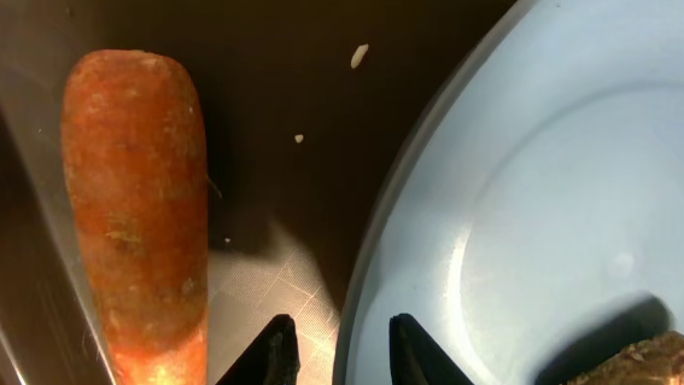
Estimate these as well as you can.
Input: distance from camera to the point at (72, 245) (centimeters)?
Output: 10.5 centimeters.
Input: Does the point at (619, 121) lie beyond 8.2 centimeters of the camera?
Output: Yes.
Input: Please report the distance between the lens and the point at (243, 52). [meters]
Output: 0.098 meters.
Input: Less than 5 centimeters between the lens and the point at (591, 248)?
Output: No.
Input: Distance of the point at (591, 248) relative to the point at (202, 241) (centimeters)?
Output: 11.3 centimeters.
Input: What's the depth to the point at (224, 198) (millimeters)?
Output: 107 millimeters.
